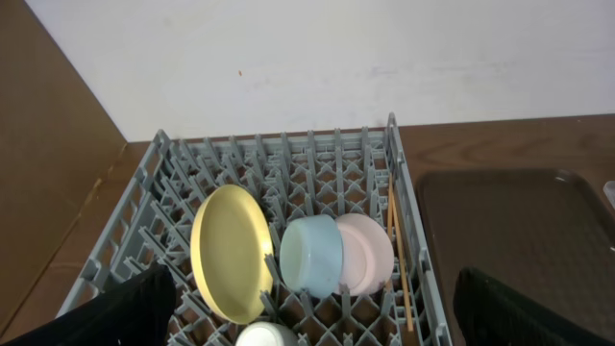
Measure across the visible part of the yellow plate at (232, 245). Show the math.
True size ~ 17.5 cm
Edges: (231, 185), (231, 320)
Size in pixels = 320 - 185 = 135 px
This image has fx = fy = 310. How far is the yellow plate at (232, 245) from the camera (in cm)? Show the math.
Depth = focal length * true size / size in pixels = 310 * 17.5 / 135 = 40.2 cm
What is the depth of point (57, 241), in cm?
60.5
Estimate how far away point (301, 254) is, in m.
0.41
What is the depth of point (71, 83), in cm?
65.1
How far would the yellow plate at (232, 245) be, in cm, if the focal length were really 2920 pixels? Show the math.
Depth = focal length * true size / size in pixels = 2920 * 17.5 / 135 = 378.5 cm
